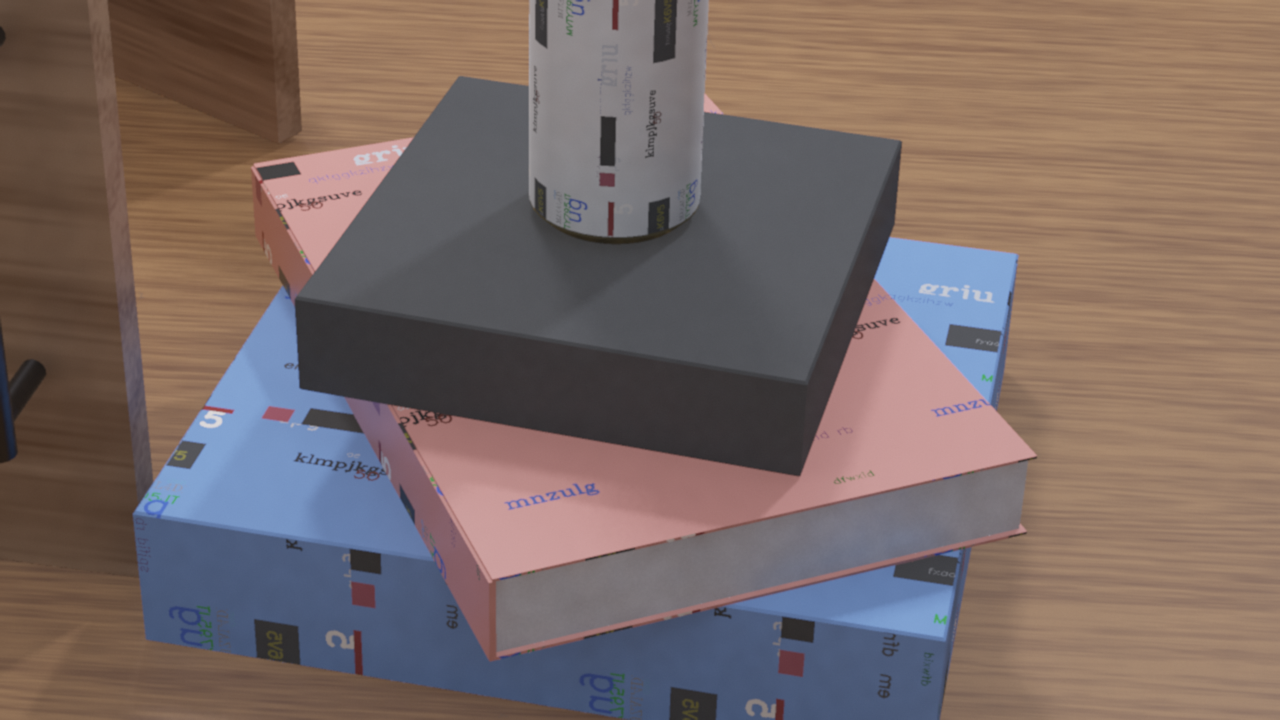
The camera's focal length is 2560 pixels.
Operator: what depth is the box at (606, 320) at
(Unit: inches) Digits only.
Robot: 29.2
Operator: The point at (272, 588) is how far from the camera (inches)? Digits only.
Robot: 30.2
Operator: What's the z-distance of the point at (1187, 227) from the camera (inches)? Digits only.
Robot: 40.2
